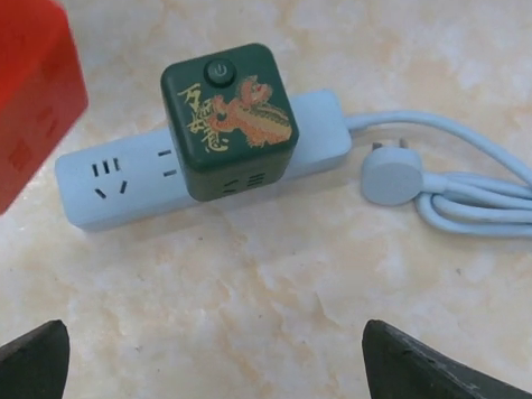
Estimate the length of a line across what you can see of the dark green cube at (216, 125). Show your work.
Real size ≈ 5.7 cm
Edge pixels: (173, 137), (289, 105)
Size in the image = √((289 − 173)² + (137 − 105)²) = 120 px
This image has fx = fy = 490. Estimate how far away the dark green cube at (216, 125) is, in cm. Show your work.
Distance from the camera = focal length × real size / size in the image = 490 × 5.7 / 120 = 23.3 cm
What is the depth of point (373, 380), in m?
0.140
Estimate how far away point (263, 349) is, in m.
0.296
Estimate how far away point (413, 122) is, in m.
0.307
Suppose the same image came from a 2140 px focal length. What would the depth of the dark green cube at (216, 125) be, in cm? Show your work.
Distance from the camera = focal length × real size / size in the image = 2140 × 5.7 / 120 = 101.7 cm
